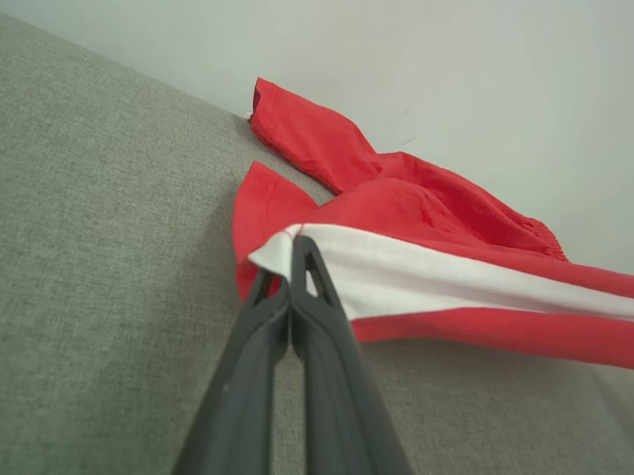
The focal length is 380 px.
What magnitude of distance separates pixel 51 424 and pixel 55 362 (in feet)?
0.053

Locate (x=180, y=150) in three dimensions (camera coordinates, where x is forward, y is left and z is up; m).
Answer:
(0.199, 0.074, 0.047)

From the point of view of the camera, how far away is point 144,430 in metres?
0.097

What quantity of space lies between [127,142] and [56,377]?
120 mm

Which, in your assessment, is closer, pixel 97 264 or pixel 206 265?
pixel 97 264

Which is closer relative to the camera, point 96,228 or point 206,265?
point 96,228

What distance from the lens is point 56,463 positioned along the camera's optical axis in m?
0.081

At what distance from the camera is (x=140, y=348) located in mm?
111

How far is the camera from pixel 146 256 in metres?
0.134

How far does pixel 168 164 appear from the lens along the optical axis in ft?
0.595

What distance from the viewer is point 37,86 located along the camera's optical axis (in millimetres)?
163

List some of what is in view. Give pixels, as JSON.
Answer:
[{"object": "garment", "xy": [432, 277]}, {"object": "pale wall", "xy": [410, 36]}]

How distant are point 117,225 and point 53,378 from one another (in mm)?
60

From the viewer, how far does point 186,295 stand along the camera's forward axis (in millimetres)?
134

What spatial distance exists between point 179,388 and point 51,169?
0.094m

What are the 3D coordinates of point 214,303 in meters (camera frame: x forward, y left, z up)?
(0.139, 0.039, -0.025)

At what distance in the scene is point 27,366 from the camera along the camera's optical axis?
0.089 meters
